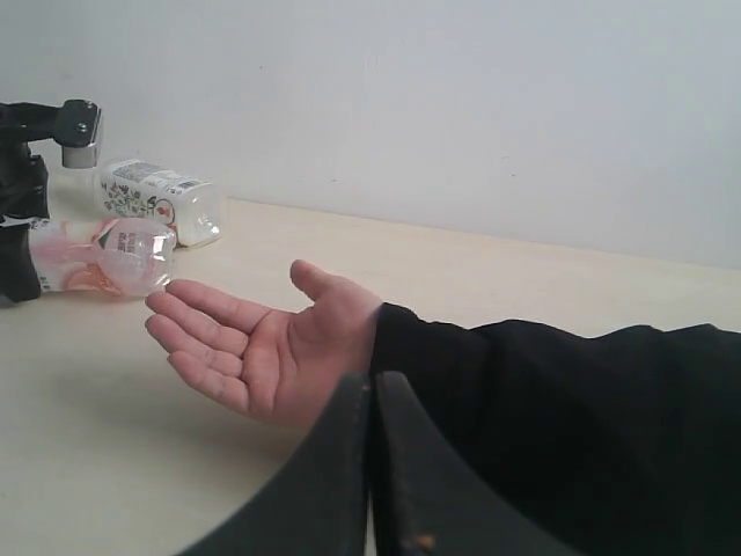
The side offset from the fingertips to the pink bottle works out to 20.4 cm to the left.
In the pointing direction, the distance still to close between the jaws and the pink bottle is 32.3 cm.
